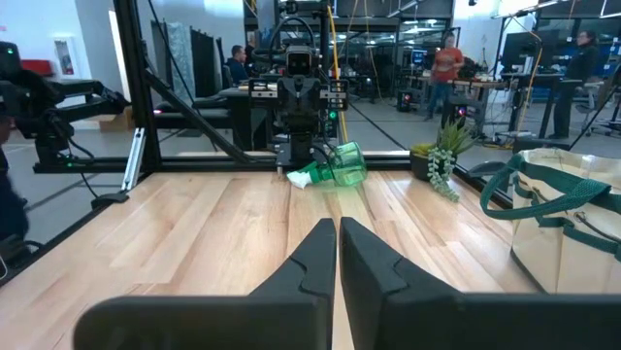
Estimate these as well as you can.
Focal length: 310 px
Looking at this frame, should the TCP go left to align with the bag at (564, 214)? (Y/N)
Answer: N.
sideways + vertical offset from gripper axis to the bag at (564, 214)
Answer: Right: 23.1 cm / down: 8.0 cm.
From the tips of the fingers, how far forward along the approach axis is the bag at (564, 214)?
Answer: 16.7 cm.
